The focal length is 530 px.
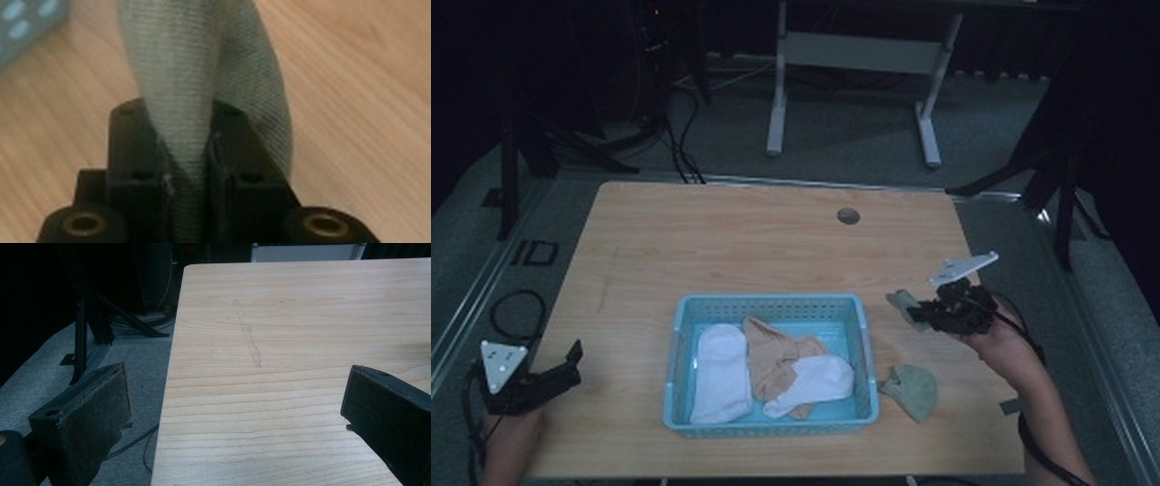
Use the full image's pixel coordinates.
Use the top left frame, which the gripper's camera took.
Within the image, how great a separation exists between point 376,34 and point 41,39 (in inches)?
5.96

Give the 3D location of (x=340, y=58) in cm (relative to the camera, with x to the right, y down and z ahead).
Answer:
(5.4, -2.8, 24.7)

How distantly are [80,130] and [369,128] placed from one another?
0.404 ft

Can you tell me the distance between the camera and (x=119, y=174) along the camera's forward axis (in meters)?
0.08

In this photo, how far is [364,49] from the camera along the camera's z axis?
251 millimetres

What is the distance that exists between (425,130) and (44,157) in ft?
0.53

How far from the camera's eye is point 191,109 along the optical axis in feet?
0.31

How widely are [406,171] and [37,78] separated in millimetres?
160

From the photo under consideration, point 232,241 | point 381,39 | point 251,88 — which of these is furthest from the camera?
point 381,39

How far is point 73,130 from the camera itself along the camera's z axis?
0.21 meters

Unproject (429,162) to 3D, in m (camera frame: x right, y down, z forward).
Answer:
(0.088, 0.017, 0.239)

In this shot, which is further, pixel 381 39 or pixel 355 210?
pixel 381 39

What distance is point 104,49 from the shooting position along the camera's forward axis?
22.5cm

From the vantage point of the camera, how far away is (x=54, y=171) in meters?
0.20

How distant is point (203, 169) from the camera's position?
0.309 ft

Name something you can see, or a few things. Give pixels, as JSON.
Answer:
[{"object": "green sock", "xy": [198, 12]}]

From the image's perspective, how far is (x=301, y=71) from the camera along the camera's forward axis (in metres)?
0.24

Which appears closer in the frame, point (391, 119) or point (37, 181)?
point (37, 181)
